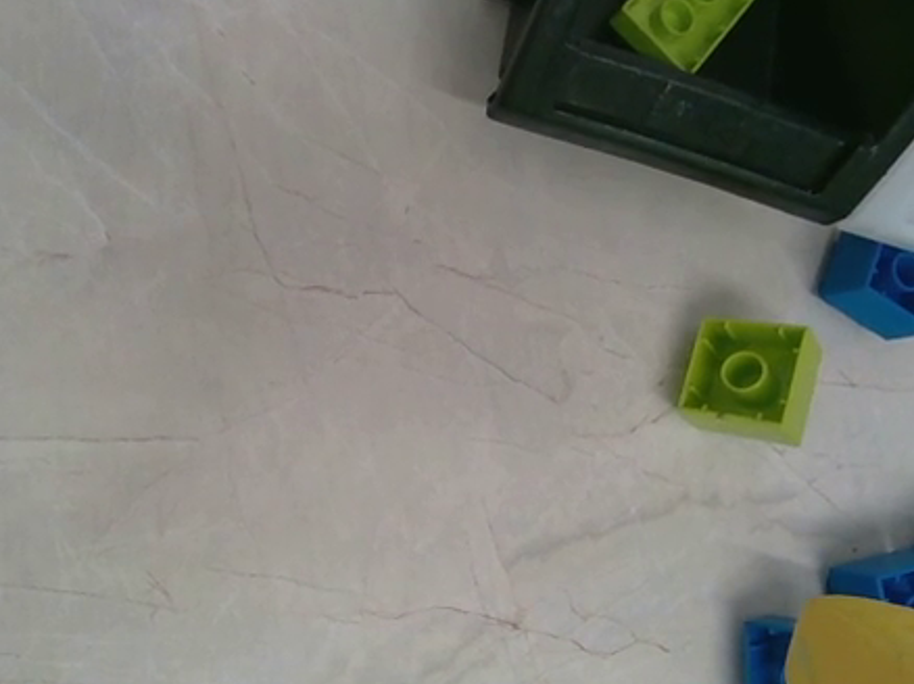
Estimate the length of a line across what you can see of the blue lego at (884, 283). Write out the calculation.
True span ≈ 2.9 cm
Endpoints: (870, 330), (896, 246)
Apparent span = √((896 - 870)² + (330 - 246)²) = 88 px
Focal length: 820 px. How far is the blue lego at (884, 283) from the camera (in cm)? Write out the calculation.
Distance = focal length × true span / apparent span = 820 × 2.9 / 88 = 27.0 cm
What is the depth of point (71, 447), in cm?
21.3
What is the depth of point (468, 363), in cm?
24.5
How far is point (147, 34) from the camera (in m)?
0.233
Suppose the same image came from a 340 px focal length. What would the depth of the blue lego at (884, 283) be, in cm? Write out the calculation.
Distance = focal length × true span / apparent span = 340 × 2.9 / 88 = 11.2 cm
